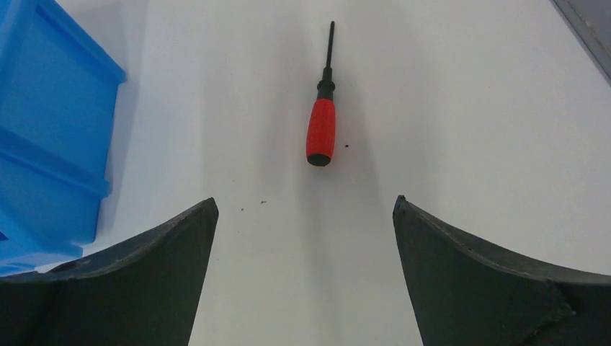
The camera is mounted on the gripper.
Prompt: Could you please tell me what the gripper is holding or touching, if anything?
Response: The gripper doesn't appear to be holding or touching anything.

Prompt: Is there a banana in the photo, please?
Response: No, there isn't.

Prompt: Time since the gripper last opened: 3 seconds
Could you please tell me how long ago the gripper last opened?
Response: 3 seconds ago

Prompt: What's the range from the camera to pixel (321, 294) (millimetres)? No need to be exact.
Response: I'd say 217 millimeters.

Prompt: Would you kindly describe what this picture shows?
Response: A red and black screwdriver lies on a pale surface beyond two dark gripper fingers, with part of a blue container on the left.

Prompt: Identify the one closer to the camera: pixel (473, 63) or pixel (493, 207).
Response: Pixel (493, 207), by the look of it.

